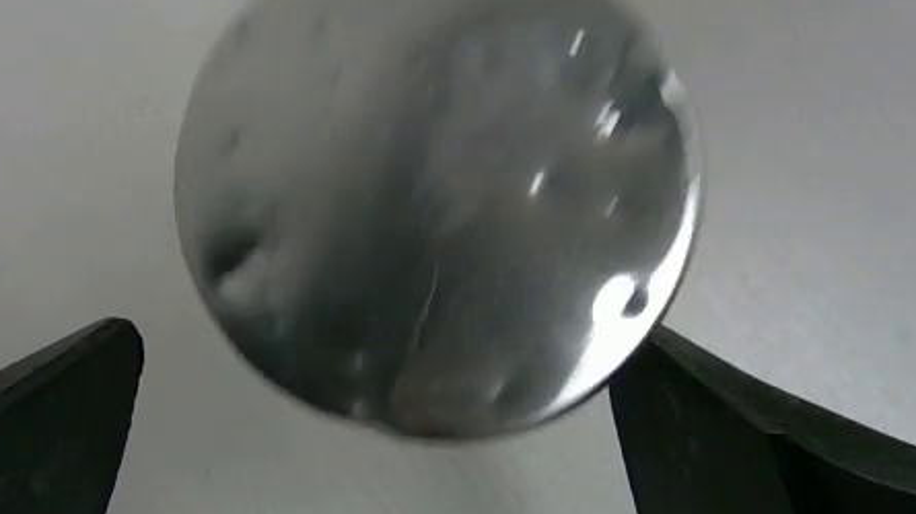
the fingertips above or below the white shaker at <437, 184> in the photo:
below
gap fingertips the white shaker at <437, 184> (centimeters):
7.0
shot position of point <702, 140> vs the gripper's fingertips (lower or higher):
higher
